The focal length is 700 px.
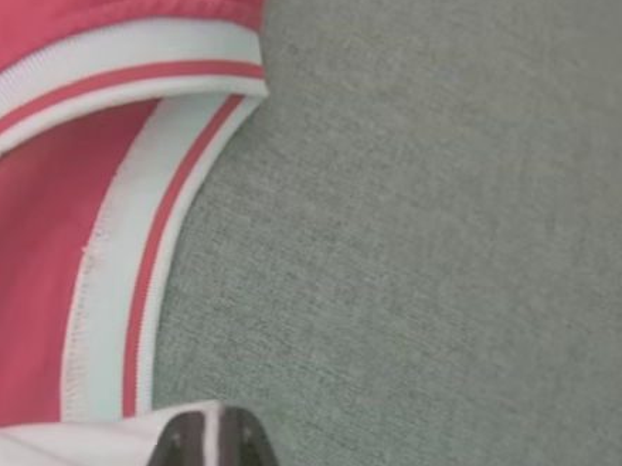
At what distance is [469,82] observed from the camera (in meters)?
0.251

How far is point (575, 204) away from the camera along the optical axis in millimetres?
249

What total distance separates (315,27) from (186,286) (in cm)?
9.7

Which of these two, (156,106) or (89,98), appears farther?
(156,106)

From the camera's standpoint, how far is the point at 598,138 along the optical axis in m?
0.267

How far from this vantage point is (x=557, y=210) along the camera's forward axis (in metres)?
0.244

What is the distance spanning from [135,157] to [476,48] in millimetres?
129

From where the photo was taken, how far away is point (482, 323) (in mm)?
215

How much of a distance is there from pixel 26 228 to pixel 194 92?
55 mm

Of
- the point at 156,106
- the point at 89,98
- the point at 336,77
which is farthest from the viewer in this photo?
the point at 336,77

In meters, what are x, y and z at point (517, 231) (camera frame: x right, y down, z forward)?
(0.063, 0.001, 0.234)

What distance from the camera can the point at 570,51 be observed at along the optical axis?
28.0 centimetres

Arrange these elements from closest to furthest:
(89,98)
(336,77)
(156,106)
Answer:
(89,98)
(156,106)
(336,77)

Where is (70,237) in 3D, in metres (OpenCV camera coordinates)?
(-0.059, 0.000, 0.170)

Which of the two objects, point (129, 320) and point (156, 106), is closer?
point (129, 320)

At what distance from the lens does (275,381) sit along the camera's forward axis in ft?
0.598

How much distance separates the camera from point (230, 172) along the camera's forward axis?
0.200 metres

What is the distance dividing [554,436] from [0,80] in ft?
0.590

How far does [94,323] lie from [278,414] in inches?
2.10

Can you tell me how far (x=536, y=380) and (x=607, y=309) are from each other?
0.127ft

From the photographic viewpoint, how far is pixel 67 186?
0.173 metres

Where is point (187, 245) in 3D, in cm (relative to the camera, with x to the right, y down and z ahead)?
(-3.3, 0.3, 18.7)
